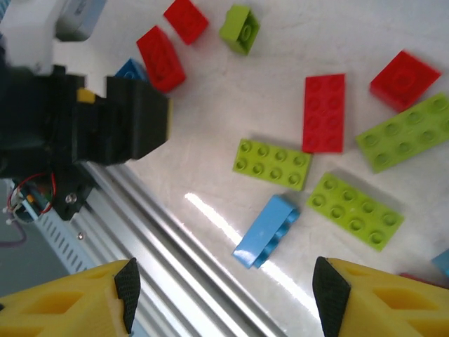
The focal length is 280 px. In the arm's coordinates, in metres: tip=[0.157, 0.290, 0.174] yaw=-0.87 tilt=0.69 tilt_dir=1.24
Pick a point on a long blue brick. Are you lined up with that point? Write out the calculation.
Long blue brick: pixel (271, 225)
Going straight down, the gripper lands at: (297, 228)
Error right in the picture ≈ -0.015 m
Error up in the picture ≈ 0.005 m
Picture right, in the arm's axes = (cos(yaw), sin(yaw)) = (cos(-0.87), sin(-0.87)) = (0.645, -0.764)
Picture up, in the arm's axes = (-sin(yaw), cos(yaw)) = (0.764, 0.645)
Move = error right * picture right + error up * picture up = -0.015 * (0.645, -0.764) + 0.005 * (0.764, 0.645) = (-0.006, 0.015) m
New position = tip + move = (0.157, 0.290) + (-0.006, 0.015) = (0.151, 0.305) m
Distance to move = sqrt((-0.006)^2 + 0.015^2) = 0.016 m
Lined up (within 0.02 m)? 0.016 < 0.02, so yes
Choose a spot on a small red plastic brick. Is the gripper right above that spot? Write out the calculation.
Small red plastic brick: pixel (404, 80)
Going straight down, the gripper lands at: (297, 228)
Error right in the picture ≈ 0.084 m
Error up in the picture ≈ 0.111 m
Picture right, in the arm's axes = (cos(yaw), sin(yaw)) = (cos(-0.87), sin(-0.87)) = (0.645, -0.764)
Picture up, in the arm's axes = (-sin(yaw), cos(yaw)) = (0.764, 0.645)
Move = error right * picture right + error up * picture up = 0.084 * (0.645, -0.764) + 0.111 * (0.764, 0.645) = (0.139, 0.007) m
New position = tip + move = (0.157, 0.290) + (0.139, 0.007) = (0.296, 0.297) m
Distance to move = sqrt(0.139^2 + 0.007^2) = 0.139 m
Lined up (within 0.02 m)? 0.139 >= 0.02, so no
